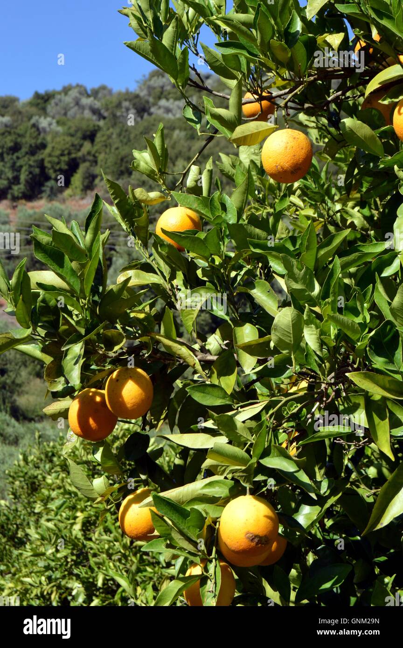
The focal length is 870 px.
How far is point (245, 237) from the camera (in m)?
1.07
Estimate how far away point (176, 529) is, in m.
0.94
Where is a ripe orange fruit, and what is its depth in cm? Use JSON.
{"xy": [246, 530], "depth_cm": 90.1}
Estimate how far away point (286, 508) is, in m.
1.01
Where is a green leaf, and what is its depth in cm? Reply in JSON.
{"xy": [189, 490], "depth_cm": 100.0}
